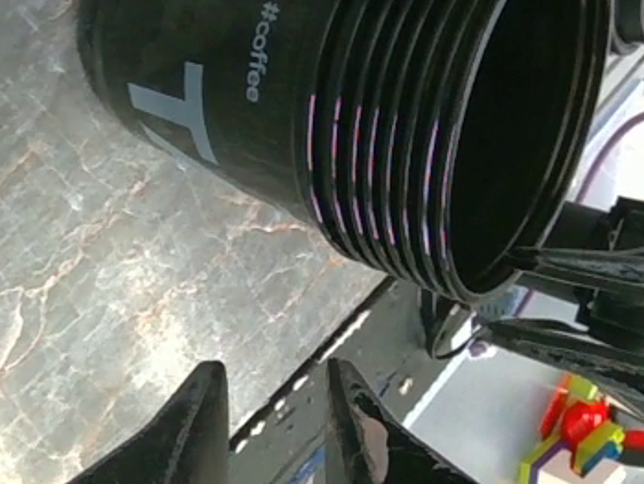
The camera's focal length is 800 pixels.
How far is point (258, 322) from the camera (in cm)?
34.7
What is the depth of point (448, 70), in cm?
14.8
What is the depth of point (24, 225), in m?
0.233
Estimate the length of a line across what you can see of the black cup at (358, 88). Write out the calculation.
True span ≈ 14.0 cm
Endpoints: (83, 58), (591, 115)
Apparent span = √((591 - 83)² + (115 - 58)²) = 511 px
